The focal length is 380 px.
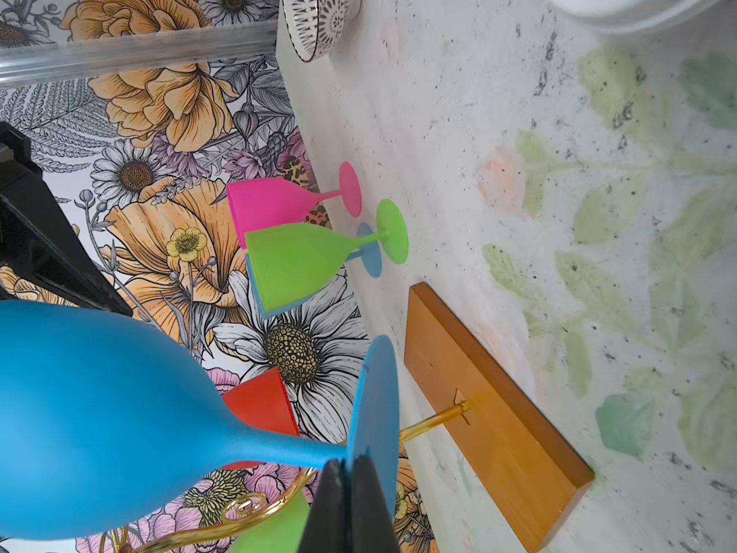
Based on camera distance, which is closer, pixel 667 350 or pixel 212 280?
pixel 667 350

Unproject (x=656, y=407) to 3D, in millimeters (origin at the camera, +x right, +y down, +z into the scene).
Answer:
(156, 66, 220)

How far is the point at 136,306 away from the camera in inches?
24.07

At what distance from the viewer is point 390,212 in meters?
0.445

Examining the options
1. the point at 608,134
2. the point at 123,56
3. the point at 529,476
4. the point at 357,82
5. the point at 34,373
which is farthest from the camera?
the point at 123,56

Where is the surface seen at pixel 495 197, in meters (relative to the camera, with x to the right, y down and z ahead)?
(0.092, -0.055, 0.287)

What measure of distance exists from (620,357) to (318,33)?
13.42 inches

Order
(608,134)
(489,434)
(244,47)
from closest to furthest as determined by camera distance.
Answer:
(608,134)
(489,434)
(244,47)

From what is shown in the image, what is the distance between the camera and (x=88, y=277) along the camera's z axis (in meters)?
0.190

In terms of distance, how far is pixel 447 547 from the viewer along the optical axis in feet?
1.941

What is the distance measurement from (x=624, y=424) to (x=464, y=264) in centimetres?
15.4

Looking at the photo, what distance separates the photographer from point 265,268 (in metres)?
0.369

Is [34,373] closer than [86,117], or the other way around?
[34,373]

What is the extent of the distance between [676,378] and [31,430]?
265 mm

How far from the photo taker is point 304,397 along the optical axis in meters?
0.657

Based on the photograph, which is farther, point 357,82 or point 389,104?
point 357,82

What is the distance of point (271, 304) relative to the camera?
1.265ft

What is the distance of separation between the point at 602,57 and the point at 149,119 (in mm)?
724

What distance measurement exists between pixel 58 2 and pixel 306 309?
23.30 inches

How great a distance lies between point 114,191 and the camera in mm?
633

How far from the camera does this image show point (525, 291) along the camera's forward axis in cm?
28.6

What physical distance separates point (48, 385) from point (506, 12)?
0.906ft

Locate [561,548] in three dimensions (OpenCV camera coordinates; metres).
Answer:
(0.158, 0.209, 0.334)
